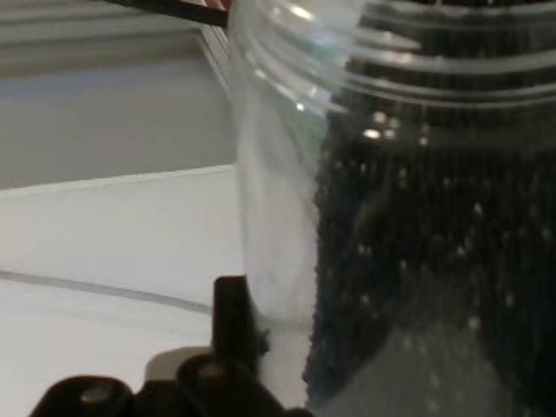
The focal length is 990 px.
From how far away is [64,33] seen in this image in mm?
1171

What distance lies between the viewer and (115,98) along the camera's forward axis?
1.13 meters

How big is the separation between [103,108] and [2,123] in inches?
4.55

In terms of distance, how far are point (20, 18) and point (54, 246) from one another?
37.0 cm

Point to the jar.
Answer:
(450, 154)

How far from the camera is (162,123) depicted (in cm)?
109.5

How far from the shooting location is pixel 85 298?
0.85 m

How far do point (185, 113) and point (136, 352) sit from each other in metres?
0.38

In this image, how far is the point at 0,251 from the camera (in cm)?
89.0

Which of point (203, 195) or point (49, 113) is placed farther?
point (49, 113)

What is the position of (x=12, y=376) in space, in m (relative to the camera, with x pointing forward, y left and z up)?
(0.777, 0.209, -0.133)

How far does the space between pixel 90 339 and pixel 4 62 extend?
1.515 feet

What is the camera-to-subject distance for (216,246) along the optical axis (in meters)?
0.92

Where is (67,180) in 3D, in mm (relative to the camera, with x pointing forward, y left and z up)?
(988, 212, 28)

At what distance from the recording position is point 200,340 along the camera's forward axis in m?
0.82

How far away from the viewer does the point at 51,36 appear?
1.16 m
